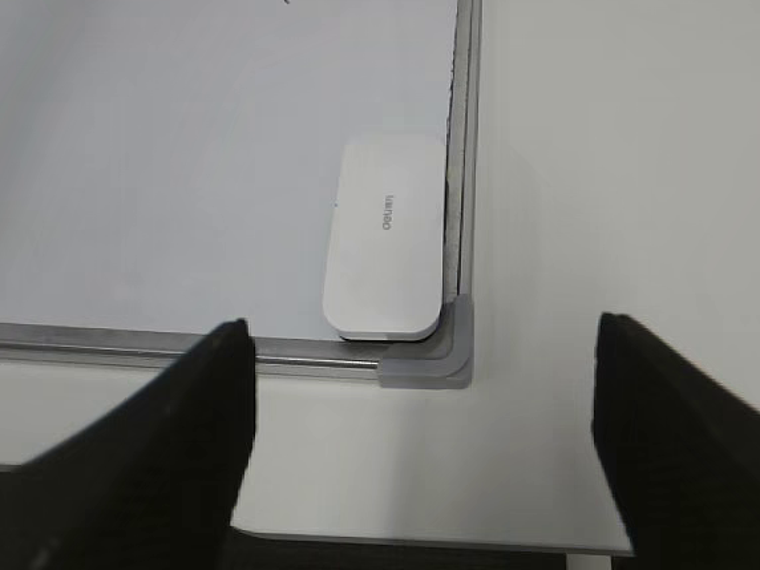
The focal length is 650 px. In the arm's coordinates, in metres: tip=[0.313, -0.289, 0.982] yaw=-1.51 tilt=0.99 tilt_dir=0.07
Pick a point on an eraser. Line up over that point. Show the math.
Eraser: pixel (385, 237)
Spot straight below the gripper: (422, 527)
Gap right in the image ≈ -0.017 m
Gap up in the image ≈ 0.146 m
Image right, in the arm's axes = (cos(yaw), sin(yaw)) = (cos(-1.51), sin(-1.51)) = (0.061, -0.998)
Image up, in the arm's axes = (-sin(yaw), cos(yaw)) = (0.998, 0.061)
Move = gap right × image right + gap up × image up = -0.017 × (0.061, -0.998) + 0.146 × (0.998, 0.061) = (0.145, 0.026) m
New position = tip + move = (0.313, -0.289) + (0.145, 0.026) = (0.458, -0.263) m
Length of the move = √(0.145² + 0.026²) = 0.147 m
Lined up to begin with (within 0.02 m)? 0.147 ≥ 0.02, so no
